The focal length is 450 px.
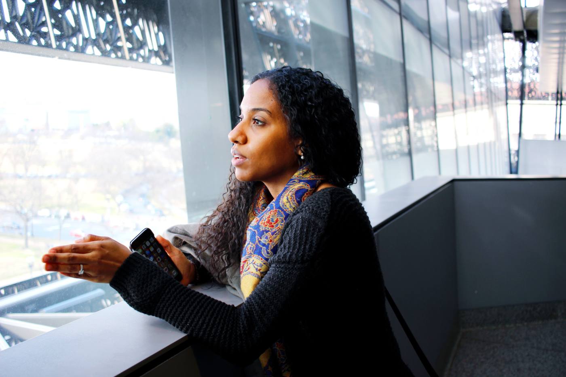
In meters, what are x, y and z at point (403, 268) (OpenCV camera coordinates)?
(0.62, 0.41, 2.30)

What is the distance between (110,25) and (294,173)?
1059mm

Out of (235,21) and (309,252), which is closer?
(309,252)

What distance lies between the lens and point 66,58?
61.2 inches

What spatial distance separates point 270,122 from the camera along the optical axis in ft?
3.84

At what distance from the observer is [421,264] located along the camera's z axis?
2689 millimetres

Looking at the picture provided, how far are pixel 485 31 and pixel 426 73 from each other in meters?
8.25

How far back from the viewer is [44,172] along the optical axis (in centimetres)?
148

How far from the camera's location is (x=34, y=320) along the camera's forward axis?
4.42ft

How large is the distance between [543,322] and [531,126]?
51.8 feet

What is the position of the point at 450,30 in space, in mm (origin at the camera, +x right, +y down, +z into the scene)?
(3611, -3405, 9672)

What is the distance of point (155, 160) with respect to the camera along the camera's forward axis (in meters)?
1.98

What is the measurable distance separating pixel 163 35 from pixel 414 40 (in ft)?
18.6

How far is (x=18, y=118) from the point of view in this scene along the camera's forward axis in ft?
4.56

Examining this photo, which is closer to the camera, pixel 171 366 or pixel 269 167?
pixel 171 366

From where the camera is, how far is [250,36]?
2.65 metres

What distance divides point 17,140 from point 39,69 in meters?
0.25

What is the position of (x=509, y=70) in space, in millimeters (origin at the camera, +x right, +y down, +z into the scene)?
(8989, -4691, 17797)

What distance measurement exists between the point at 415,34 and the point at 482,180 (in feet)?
12.7

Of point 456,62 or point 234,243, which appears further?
point 456,62

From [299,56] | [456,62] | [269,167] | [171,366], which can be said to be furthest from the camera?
[456,62]

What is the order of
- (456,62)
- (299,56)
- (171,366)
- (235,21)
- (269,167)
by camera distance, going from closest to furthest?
(171,366)
(269,167)
(235,21)
(299,56)
(456,62)

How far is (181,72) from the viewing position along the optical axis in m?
2.18
